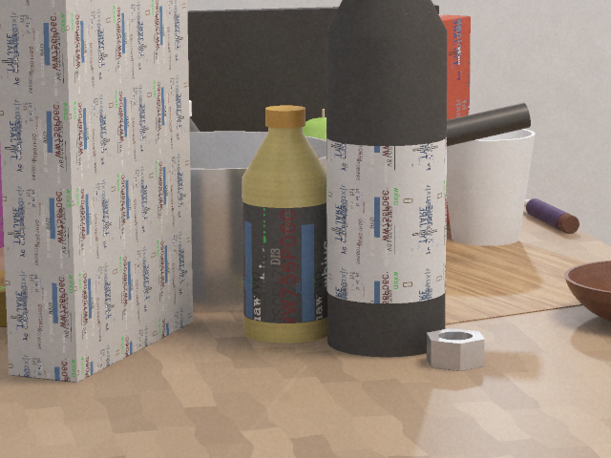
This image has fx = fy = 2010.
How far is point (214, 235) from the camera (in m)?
1.586
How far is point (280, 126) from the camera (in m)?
1.486
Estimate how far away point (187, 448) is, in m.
1.250
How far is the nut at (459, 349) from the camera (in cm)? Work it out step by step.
Physical size ~ 4.1 cm
Edge pixels: (427, 349), (484, 349)
Apparent size = 484 - 427 = 57 px
Distance from the camera = focal length * physical size / apparent size = 2010 * 4.1 / 57 = 144.6 cm
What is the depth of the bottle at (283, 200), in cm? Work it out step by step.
Physical size ~ 17.6 cm
Edge pixels: (283, 106), (285, 341)
Apparent size = sqrt((285 - 283)**2 + (341 - 106)**2) = 235 px
Distance from the camera = focal length * physical size / apparent size = 2010 * 17.6 / 235 = 150.5 cm
